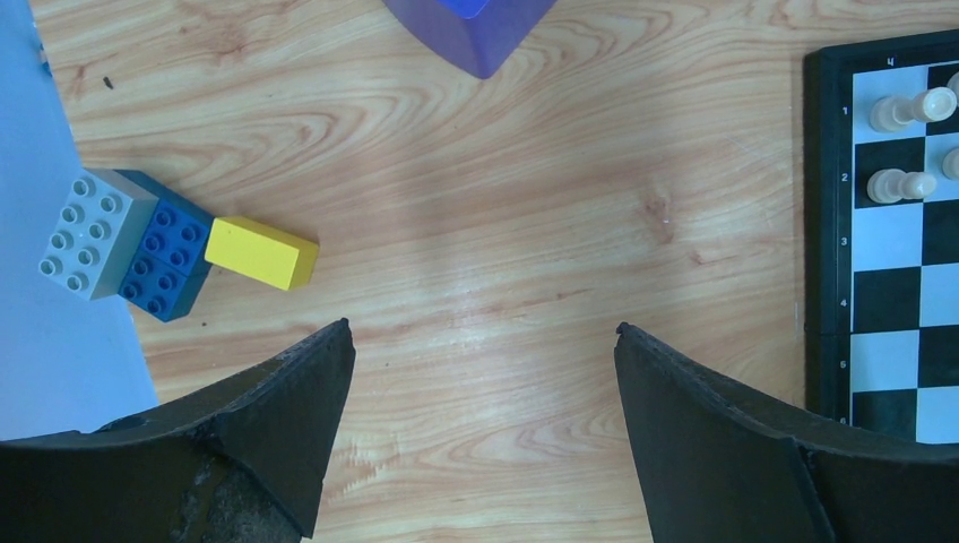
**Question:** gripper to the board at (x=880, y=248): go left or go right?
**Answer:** right

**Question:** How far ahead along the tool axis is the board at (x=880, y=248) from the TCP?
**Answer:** about 8.4 centimetres

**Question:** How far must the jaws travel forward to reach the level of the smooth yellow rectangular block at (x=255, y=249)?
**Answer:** about 9.4 centimetres

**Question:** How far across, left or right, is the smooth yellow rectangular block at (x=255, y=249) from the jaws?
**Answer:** left by 12.3 centimetres

